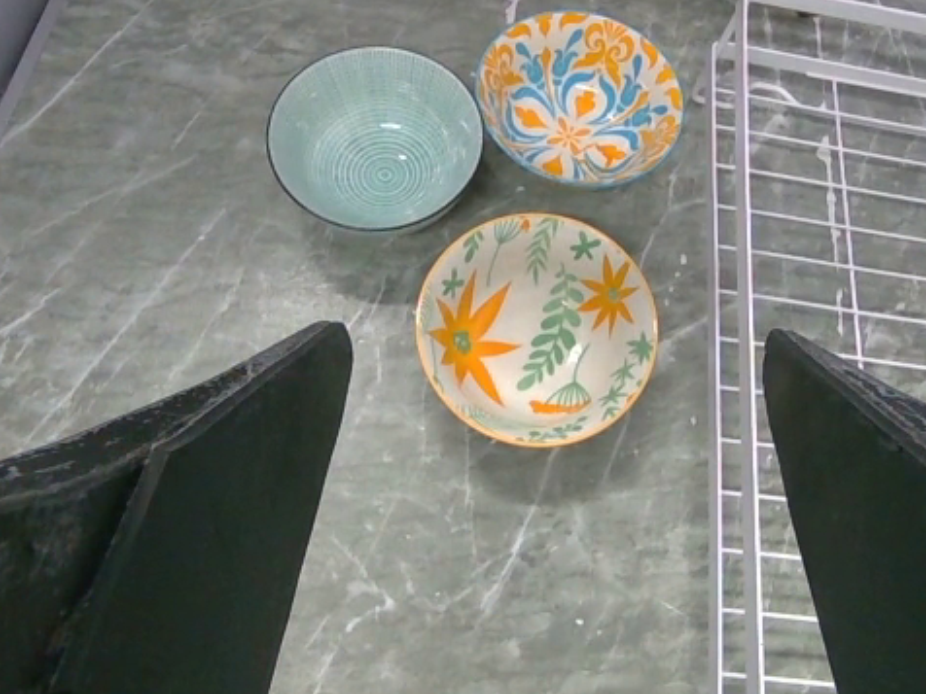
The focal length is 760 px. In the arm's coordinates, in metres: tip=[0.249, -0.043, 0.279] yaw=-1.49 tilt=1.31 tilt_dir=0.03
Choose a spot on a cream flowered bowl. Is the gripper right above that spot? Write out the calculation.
Cream flowered bowl: pixel (534, 313)
Where the gripper would land: (476, 501)
Offset right in the picture ≈ 0.025 m
Offset up in the picture ≈ 0.099 m
Picture right, in the arm's axes = (cos(yaw), sin(yaw)) = (cos(-1.49), sin(-1.49)) = (0.081, -0.997)
Picture up, in the arm's axes = (-sin(yaw), cos(yaw)) = (0.997, 0.081)
Move = offset right · picture right + offset up · picture up = 0.025 · (0.081, -0.997) + 0.099 · (0.997, 0.081) = (0.101, -0.017) m
Target = tip + move = (0.249, -0.043) + (0.101, -0.017) = (0.350, -0.060) m
Distance to move = √(0.101² + (-0.017)²) = 0.102 m
Lined up (within 0.02 m)? 0.102 ≥ 0.02, so no
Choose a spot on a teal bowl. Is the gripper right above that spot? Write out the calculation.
Teal bowl: pixel (374, 129)
Where the gripper would land: (476, 501)
Offset right in the picture ≈ -0.071 m
Offset up in the picture ≈ 0.194 m
Picture right, in the arm's axes = (cos(yaw), sin(yaw)) = (cos(-1.49), sin(-1.49)) = (0.081, -0.997)
Picture up, in the arm's axes = (-sin(yaw), cos(yaw)) = (0.997, 0.081)
Move = offset right · picture right + offset up · picture up = -0.071 · (0.081, -0.997) + 0.194 · (0.997, 0.081) = (0.188, 0.087) m
Target = tip + move = (0.249, -0.043) + (0.188, 0.087) = (0.437, 0.044) m
Distance to move = √(0.188² + 0.087²) = 0.207 m
Lined up (within 0.02 m)? 0.207 ≥ 0.02, so no
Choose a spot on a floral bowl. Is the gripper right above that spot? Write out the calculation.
Floral bowl: pixel (576, 94)
Where the gripper would land: (476, 501)
Offset right in the picture ≈ 0.049 m
Offset up in the picture ≈ 0.247 m
Picture right, in the arm's axes = (cos(yaw), sin(yaw)) = (cos(-1.49), sin(-1.49)) = (0.081, -0.997)
Picture up, in the arm's axes = (-sin(yaw), cos(yaw)) = (0.997, 0.081)
Move = offset right · picture right + offset up · picture up = 0.049 · (0.081, -0.997) + 0.247 · (0.997, 0.081) = (0.250, -0.029) m
Target = tip + move = (0.249, -0.043) + (0.250, -0.029) = (0.499, -0.072) m
Distance to move = √(0.250² + (-0.029)²) = 0.252 m
Lined up (within 0.02 m)? 0.252 ≥ 0.02, so no
